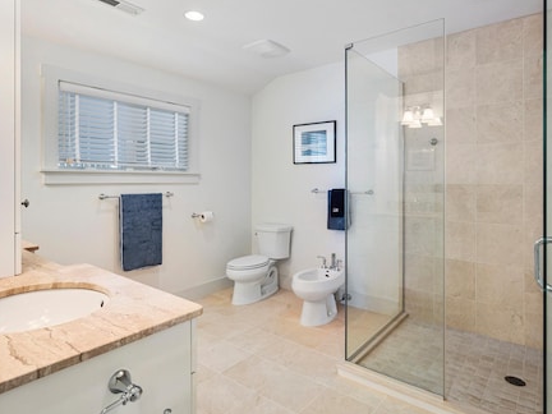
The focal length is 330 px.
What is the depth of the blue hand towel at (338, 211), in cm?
311.3
